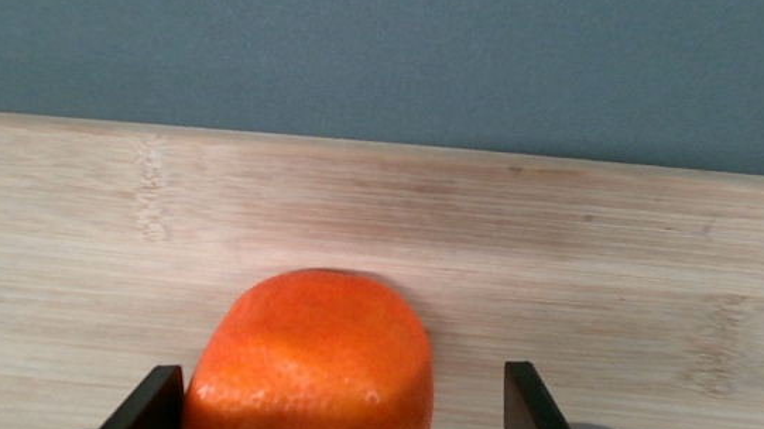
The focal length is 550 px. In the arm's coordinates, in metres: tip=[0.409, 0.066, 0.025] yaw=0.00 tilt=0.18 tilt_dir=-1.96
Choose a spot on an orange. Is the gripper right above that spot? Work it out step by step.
Orange: at (309, 397)
Where the gripper would land: (346, 398)
Offset right in the image ≈ -0.004 m
Offset up in the image ≈ 0.022 m
Image right, in the arm's axes = (cos(yaw), sin(yaw)) = (cos(0.00), sin(0.00)) = (1.000, 0.000)
Image up, in the arm's axes = (-sin(yaw), cos(yaw)) = (0.000, 1.000)
Move = offset right × image right + offset up × image up = -0.004 × (1.000, 0.000) + 0.022 × (0.000, 1.000) = (-0.004, 0.022) m
Target = tip + move = (0.409, 0.066) + (-0.004, 0.022) = (0.405, 0.088) m
Length of the move = √((-0.004)² + 0.022²) = 0.022 m
Lined up (within 0.02 m)? 0.022 ≥ 0.02, so no
